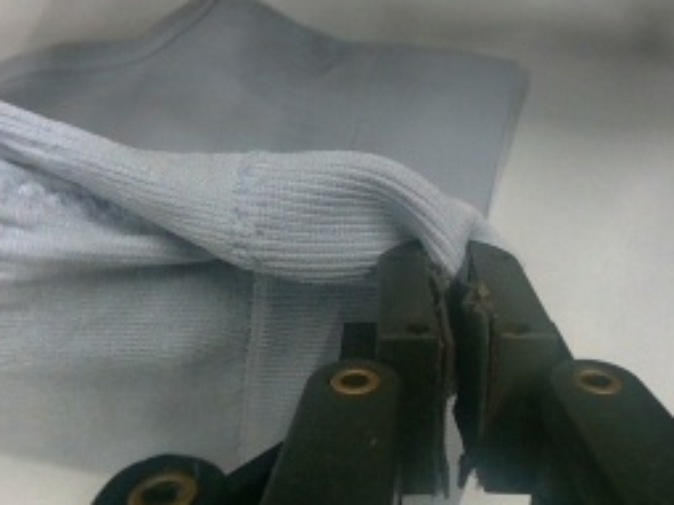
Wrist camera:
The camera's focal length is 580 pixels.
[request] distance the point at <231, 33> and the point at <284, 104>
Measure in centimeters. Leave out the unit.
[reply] 4.0
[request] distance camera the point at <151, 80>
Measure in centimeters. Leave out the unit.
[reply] 24.5
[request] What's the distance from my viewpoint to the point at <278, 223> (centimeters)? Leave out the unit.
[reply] 13.4
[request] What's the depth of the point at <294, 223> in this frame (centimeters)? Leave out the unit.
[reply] 13.3
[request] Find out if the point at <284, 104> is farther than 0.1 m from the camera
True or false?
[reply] True.
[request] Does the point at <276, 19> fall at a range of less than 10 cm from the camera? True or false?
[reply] False.
